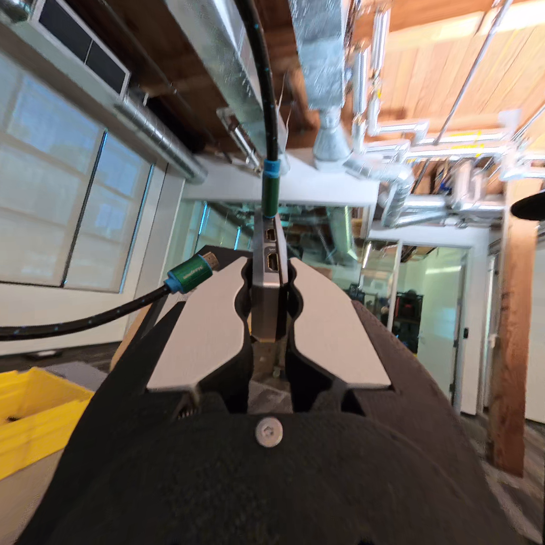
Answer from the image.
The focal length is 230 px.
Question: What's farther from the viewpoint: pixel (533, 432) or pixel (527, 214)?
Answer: Pixel (533, 432).

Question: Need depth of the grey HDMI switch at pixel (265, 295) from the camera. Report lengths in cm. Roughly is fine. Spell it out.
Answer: Eleven centimetres.

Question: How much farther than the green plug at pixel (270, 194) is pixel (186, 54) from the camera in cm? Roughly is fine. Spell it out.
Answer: Two hundred twenty-eight centimetres.

